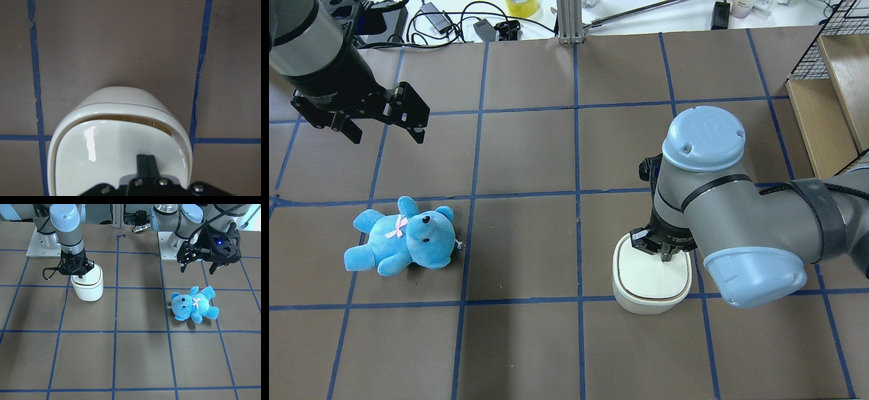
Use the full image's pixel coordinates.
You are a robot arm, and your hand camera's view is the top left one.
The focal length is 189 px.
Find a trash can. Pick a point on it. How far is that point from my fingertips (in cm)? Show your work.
Where the fingertips would meet: pixel (145, 167), depth ~ 16.0 cm
Trash can: pixel (118, 110), depth ~ 15.5 cm
Forward = object depth - fingertip depth = 15.5 - 16.0 = -0.5 cm
Right of the fingertips ~ -2.2 cm
Down from the fingertips ~ -4.8 cm
Total distance = sqrt(forward**2 + right**2 + down**2) = sqrt((-0.5)**2 + (-2.2)**2 + (-4.8)**2) = 5.3 cm
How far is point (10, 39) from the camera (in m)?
0.265
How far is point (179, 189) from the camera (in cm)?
11.0
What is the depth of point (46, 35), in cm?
26.5
